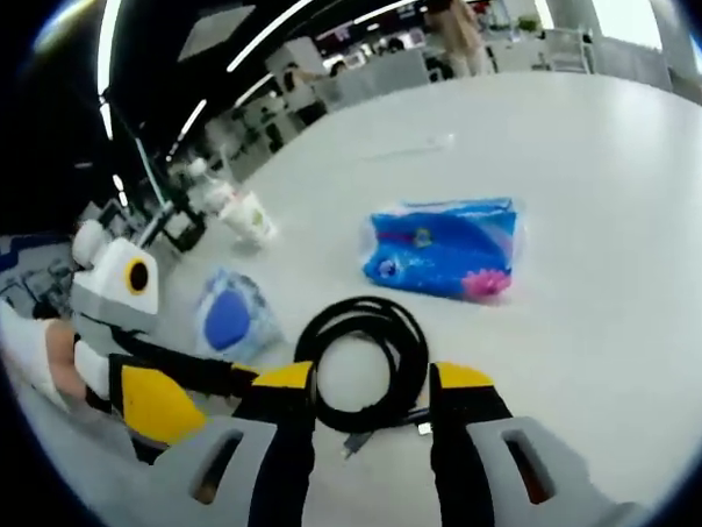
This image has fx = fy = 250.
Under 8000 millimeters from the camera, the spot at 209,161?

Yep.

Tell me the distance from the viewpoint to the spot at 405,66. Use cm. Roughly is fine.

77 centimeters.

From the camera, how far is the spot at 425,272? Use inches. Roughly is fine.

8 inches.

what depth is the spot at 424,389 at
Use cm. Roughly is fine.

14 centimeters.

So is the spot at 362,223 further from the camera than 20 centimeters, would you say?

Yep.

